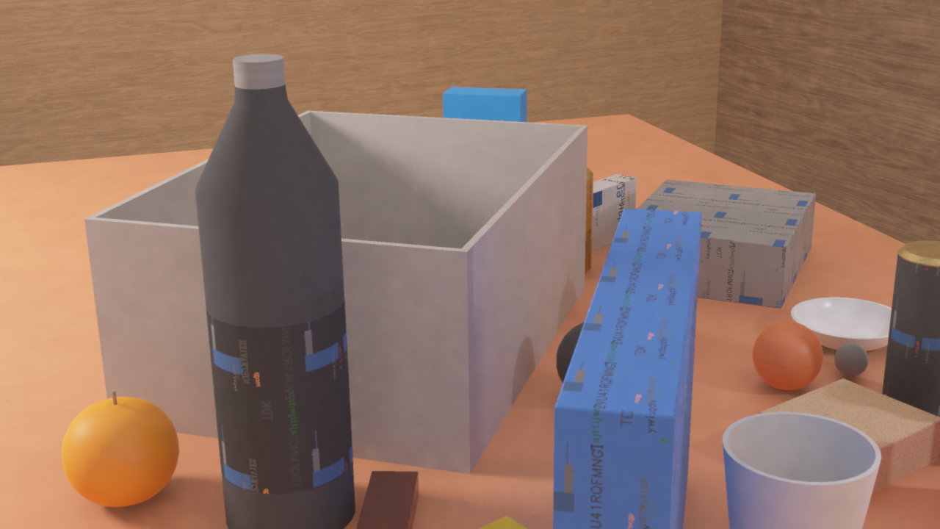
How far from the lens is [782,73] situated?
4.08m

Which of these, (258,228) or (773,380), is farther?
(773,380)

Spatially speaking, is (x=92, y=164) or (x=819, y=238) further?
(x=92, y=164)

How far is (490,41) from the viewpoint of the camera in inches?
154.81

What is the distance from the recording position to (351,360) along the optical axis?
85.7 centimetres

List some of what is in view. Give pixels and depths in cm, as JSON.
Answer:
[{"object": "ball", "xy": [851, 359], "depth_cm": 99.2}]

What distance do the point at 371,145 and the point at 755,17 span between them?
10.556ft

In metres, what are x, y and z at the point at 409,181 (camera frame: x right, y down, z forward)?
(-0.063, -0.086, 1.232)

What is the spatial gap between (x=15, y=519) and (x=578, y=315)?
0.55 m

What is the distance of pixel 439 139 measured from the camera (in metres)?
1.21

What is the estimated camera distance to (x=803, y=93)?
4005 mm

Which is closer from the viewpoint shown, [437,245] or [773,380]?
[773,380]

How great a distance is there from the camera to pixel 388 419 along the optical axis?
0.86 metres

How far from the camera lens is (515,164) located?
1.19 metres

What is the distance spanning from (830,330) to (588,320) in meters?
0.56

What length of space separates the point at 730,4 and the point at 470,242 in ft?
12.11

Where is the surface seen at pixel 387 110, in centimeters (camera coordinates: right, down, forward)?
(-26.8, -49.9, 383.9)

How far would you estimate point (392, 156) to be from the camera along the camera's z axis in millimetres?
1229
